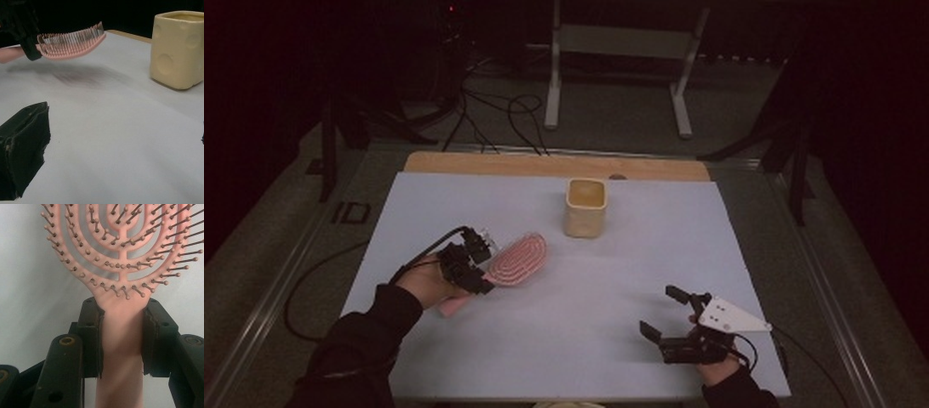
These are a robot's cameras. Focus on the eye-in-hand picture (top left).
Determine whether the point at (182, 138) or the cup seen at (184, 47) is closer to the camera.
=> point at (182, 138)
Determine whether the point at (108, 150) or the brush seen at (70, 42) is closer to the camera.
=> point at (108, 150)
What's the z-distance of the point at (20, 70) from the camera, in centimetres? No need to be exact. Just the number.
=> 41
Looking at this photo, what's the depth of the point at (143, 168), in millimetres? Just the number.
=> 187
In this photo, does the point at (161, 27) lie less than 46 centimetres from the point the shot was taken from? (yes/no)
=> Yes.
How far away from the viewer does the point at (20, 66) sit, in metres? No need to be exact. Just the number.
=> 0.43
